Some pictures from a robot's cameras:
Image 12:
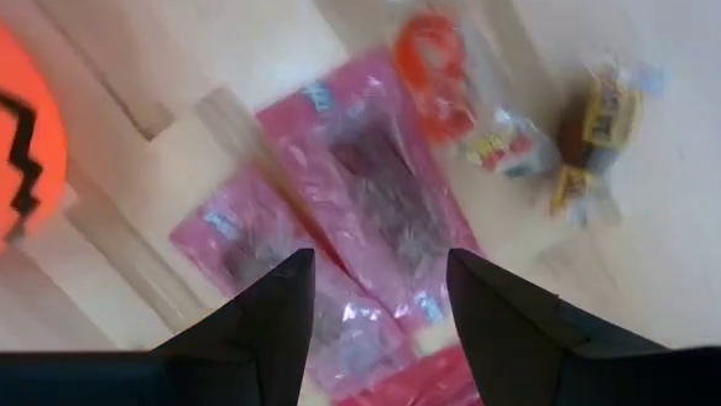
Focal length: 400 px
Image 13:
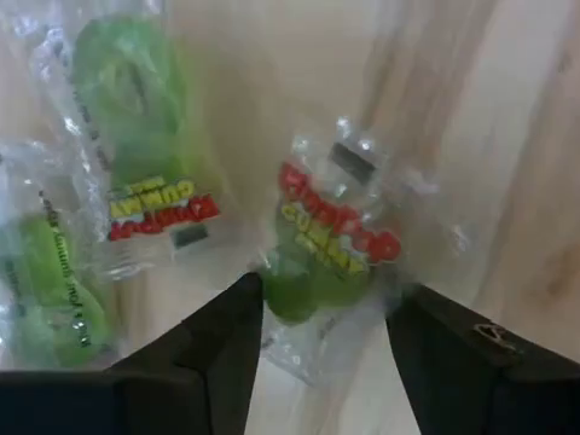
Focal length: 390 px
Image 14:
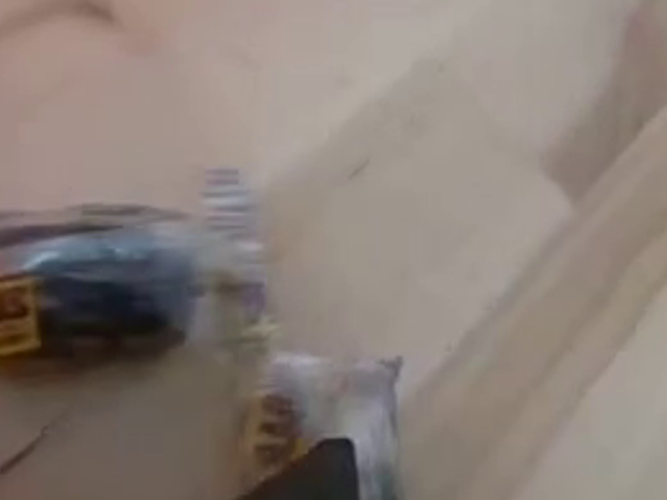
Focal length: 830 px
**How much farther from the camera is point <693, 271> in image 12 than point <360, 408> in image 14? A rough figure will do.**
4 centimetres

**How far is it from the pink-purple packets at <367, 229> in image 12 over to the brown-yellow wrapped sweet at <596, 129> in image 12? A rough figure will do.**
9 centimetres

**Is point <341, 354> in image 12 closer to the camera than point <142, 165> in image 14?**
Nope

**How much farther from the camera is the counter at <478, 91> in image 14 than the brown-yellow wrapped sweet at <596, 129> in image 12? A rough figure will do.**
3 centimetres

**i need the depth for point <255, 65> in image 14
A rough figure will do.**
16 centimetres

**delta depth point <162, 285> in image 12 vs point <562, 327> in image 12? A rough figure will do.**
12 centimetres

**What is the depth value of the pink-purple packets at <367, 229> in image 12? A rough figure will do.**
17 centimetres

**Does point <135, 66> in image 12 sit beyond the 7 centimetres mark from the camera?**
Yep

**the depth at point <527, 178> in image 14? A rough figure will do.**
17 centimetres

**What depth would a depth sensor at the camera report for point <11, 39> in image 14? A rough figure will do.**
15 centimetres

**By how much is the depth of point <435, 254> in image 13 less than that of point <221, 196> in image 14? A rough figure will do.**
4 centimetres

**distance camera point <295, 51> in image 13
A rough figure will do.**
9 centimetres

